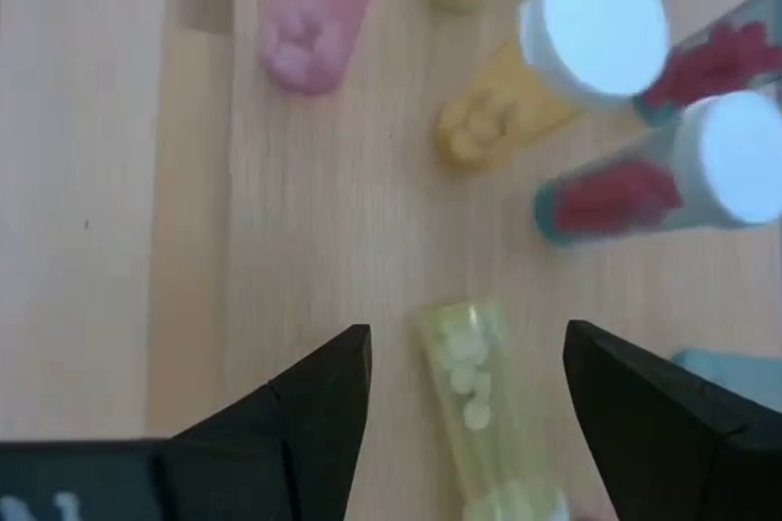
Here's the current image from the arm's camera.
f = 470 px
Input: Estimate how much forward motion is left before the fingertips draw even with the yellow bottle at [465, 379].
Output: Approx. 0.7 in.
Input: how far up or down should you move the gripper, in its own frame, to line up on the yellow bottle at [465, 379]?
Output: 0.9 in down in the tool frame.
